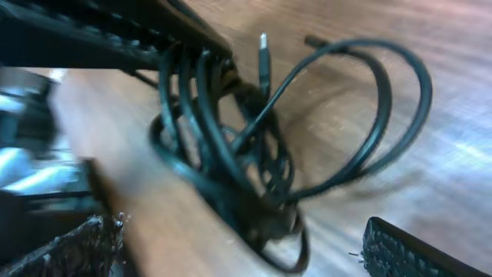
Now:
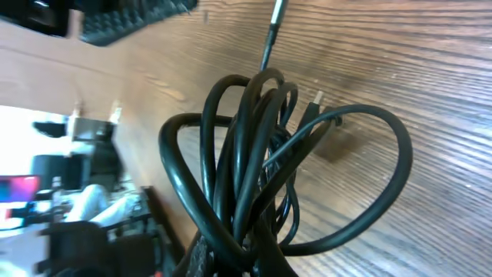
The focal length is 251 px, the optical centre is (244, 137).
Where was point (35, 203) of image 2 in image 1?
out of view
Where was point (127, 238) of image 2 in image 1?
[53, 212]
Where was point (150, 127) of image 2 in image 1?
[102, 92]
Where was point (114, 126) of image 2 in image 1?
[55, 84]
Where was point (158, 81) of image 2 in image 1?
hidden
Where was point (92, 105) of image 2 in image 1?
hidden
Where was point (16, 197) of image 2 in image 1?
out of view
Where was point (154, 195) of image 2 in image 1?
[95, 169]
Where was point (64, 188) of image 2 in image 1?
out of view
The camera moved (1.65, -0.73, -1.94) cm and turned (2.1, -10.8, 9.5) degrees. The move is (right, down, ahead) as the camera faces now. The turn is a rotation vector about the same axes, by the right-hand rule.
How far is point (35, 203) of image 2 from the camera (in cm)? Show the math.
Match in image 1: out of view, so can't triangulate
Depth: about 206.9 cm
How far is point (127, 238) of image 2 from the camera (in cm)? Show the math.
Match in image 1: (53, 212)
Lens distortion: small
Corrected for the turn = (53, 212) rotated by (-2.1, 10.8, -9.5) degrees = (131, 237)
Parallax in x = 131 - 127 = 4 px, too small to triangulate
Depth: about 35.6 cm
